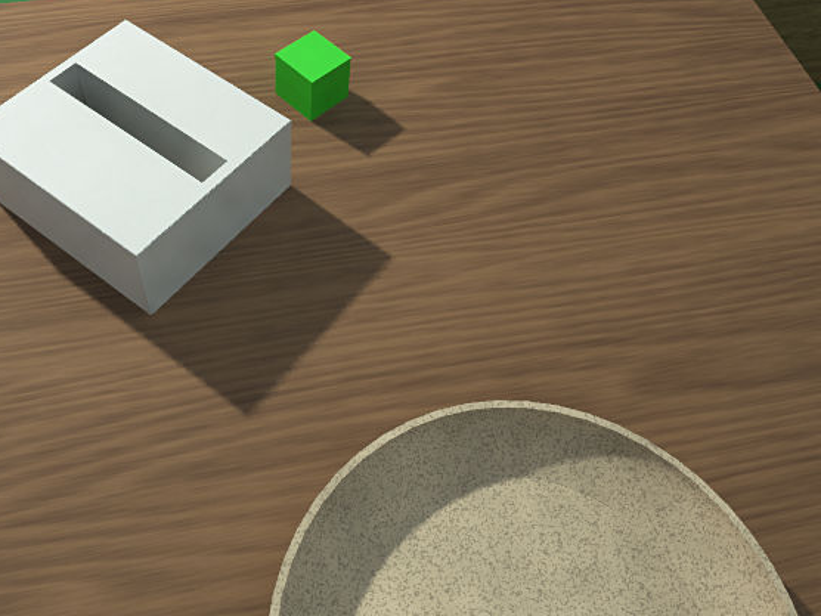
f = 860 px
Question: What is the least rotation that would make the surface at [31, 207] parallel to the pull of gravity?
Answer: roughly 0°

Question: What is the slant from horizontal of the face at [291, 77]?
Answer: roughly 89°

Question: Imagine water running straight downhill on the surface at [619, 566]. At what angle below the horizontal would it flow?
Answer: roughly 0°

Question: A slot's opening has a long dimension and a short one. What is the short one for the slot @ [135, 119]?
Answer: roughly 24 mm

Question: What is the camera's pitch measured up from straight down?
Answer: roughly 32°

